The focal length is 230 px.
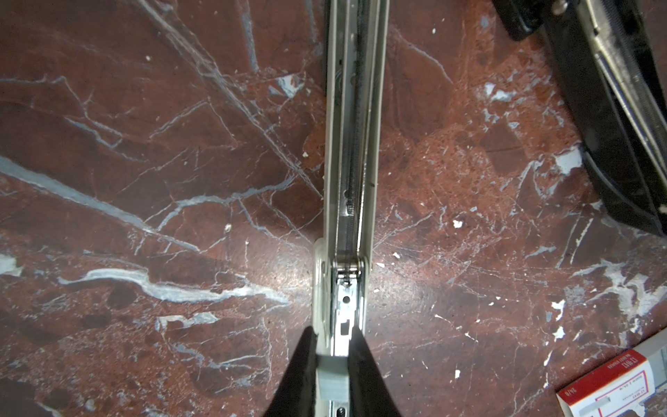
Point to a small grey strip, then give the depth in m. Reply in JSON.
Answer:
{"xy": [332, 375], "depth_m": 0.079}

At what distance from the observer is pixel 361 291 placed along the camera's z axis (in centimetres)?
11.9

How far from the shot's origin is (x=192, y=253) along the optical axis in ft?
0.44

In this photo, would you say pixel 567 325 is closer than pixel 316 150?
No

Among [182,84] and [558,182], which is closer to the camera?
[182,84]

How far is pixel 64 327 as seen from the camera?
0.14 meters

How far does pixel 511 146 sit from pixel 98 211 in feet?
0.77

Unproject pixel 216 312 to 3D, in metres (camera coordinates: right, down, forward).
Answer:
(-0.071, 0.060, 0.145)

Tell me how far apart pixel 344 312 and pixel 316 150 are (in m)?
0.08

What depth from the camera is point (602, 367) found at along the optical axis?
0.19 meters

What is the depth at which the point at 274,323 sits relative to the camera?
15.1 cm

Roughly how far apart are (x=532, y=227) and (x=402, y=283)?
0.09m

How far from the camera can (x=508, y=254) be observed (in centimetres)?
15.6

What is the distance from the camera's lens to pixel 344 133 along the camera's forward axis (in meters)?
0.10

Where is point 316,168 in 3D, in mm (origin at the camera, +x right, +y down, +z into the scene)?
(-8, -20, 130)

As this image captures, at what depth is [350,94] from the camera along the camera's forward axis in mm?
97

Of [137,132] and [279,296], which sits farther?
[279,296]

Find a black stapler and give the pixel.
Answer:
(613, 108)

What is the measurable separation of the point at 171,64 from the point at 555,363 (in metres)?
0.32
